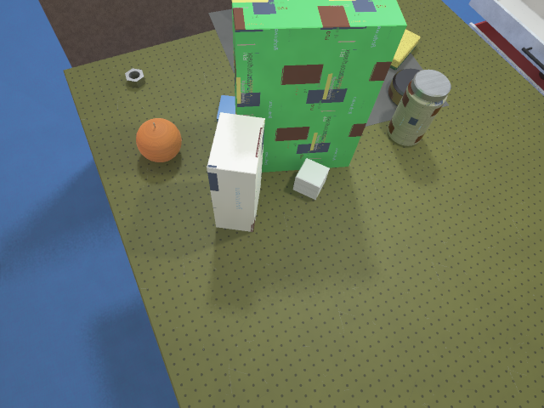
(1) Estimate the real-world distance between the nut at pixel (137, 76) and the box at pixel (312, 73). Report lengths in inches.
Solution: 16.6 inches
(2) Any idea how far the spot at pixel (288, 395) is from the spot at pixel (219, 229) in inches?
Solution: 10.1 inches
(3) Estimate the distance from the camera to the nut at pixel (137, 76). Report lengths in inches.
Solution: 29.6 inches
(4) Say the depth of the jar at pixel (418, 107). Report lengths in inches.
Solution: 24.6 inches
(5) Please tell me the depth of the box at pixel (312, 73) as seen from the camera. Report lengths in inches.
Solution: 18.9 inches
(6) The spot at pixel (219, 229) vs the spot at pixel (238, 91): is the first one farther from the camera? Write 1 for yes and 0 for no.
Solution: 1
